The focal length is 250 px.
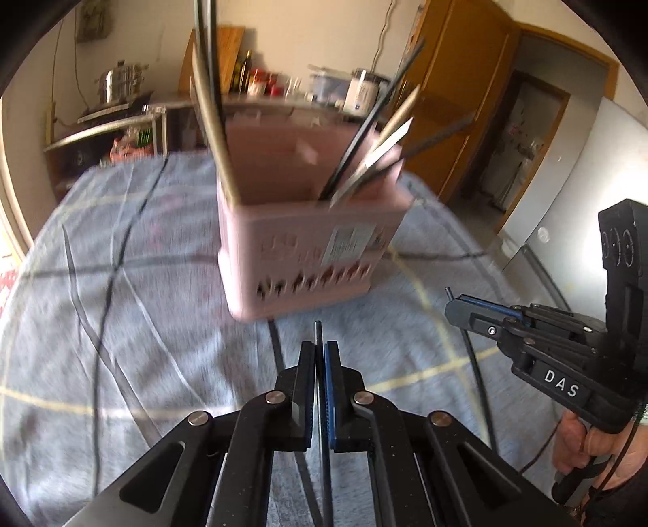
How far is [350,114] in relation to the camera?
94.8cm

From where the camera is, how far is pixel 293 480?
131mm

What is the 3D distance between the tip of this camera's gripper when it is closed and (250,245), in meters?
0.076

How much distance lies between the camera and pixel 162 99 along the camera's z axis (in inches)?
30.23

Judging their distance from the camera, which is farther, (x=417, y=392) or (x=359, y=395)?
(x=417, y=392)

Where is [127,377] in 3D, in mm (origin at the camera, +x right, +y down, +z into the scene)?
(-152, 73, 142)

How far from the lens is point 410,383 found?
198mm

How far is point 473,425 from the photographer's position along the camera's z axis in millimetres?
176

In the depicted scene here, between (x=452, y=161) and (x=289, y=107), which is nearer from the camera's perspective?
(x=289, y=107)

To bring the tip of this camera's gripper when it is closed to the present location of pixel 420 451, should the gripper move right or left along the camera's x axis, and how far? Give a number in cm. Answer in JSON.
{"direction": "right", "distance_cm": 3.3}

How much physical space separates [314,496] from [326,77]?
4.871 feet

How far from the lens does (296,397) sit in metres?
0.081

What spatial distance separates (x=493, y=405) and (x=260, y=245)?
0.270m

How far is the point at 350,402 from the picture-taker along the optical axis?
78 millimetres

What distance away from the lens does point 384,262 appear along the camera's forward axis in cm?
29.5

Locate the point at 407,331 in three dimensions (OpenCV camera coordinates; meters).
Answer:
(0.085, 0.048, 0.234)

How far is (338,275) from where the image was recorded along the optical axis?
22.3 centimetres

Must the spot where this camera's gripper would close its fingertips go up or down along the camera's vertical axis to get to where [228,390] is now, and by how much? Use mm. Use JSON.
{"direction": "down", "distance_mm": 43}

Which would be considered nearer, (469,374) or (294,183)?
(294,183)

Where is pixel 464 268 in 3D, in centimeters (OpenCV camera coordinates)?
(21.5, -2.2, 33.0)

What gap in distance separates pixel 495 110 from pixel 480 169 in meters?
1.680

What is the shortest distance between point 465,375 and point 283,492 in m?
0.200

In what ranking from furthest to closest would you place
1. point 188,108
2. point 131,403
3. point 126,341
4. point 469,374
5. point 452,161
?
1. point 452,161
2. point 188,108
3. point 469,374
4. point 126,341
5. point 131,403

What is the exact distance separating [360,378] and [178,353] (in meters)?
0.151

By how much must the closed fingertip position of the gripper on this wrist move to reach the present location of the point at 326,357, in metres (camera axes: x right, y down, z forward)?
(0.002, -0.002, -0.024)

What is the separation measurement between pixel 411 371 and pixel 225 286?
189 millimetres

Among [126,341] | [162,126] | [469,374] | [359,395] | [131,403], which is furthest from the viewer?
[162,126]
